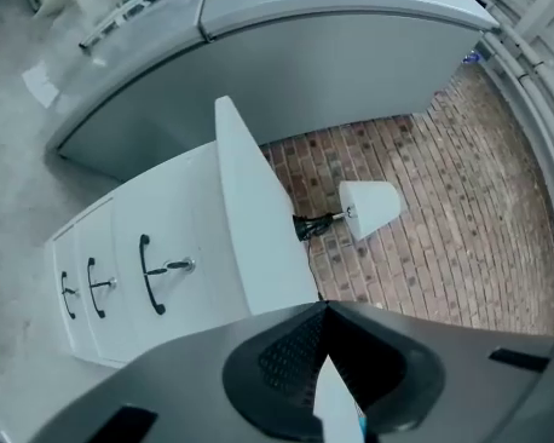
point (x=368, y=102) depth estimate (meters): 0.58
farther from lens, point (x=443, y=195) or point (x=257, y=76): point (x=443, y=195)
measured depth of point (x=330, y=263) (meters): 0.72
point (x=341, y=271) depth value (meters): 0.70
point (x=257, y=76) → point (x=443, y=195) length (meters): 0.85
